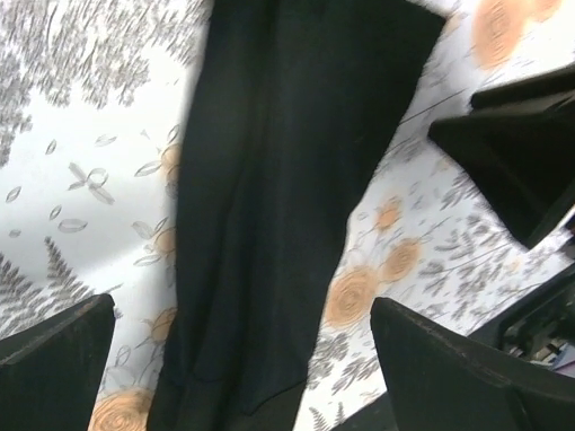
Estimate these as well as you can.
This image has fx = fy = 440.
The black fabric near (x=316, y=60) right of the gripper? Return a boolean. true
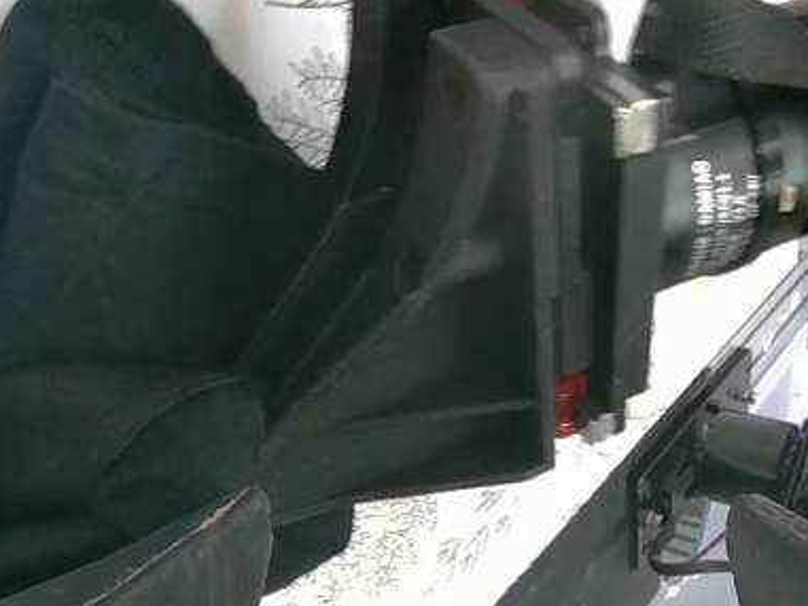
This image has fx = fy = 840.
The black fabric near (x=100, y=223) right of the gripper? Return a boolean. false
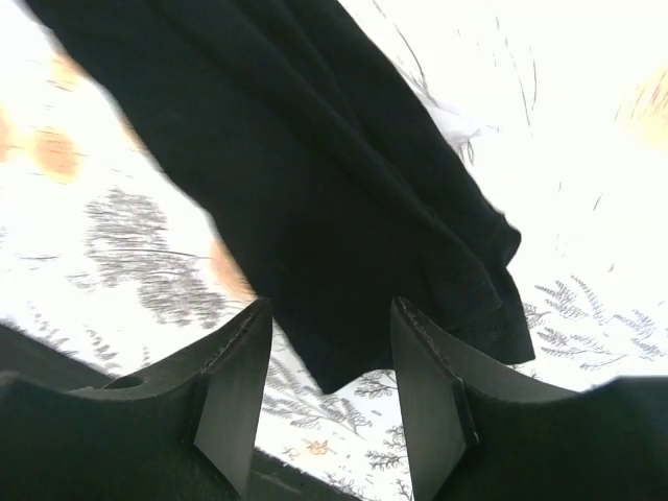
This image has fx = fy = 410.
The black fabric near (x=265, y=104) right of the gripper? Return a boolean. false
